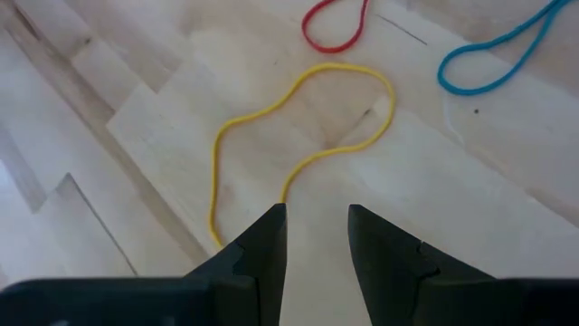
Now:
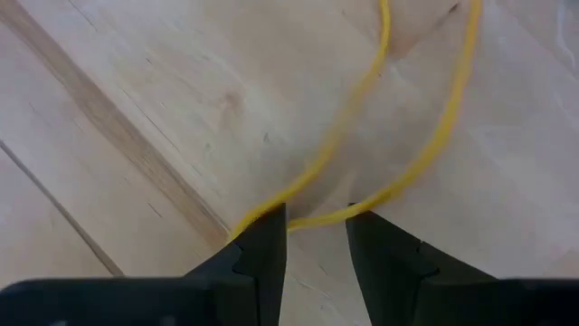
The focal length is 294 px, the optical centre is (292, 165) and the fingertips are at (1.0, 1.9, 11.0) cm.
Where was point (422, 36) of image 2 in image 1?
[346, 133]
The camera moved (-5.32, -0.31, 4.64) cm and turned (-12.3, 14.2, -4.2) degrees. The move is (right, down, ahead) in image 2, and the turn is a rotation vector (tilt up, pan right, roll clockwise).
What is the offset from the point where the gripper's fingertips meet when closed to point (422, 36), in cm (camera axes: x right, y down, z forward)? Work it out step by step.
Match in image 1: (346, 133)
Lens distortion: small
Without the rotation = (346, 133) rotated by (12.3, -14.2, 4.2) degrees = (278, 69)
Disparity in x = 278 - 422 = -144 px
Pixels from centre = 278 - 292 = -14 px
Depth = (focal length * move right - pixels from centre * move ahead) / disparity = (294 * (-5.32) - (-14) * 4.64) / (-144) = (-1564.08 - (-64.96)) / (-144) = -1499.12 / (-144) = 10.4 cm
Right of the camera = (x - centre x) * depth / focal length = (422 - 292) * 10.4 / 294 = 4.6 cm
Down from the camera = (y - centre y) * depth / focal length = (36 - 165) * 10.4 / 294 = -4.6 cm
Offset = (right, down, depth) - fingertips = (4.6, -4.6, 10.4) - (1.0, 1.9, 11.0) = (3.6, -6.5, -0.6) cm
Is that point where the fingertips would close? no
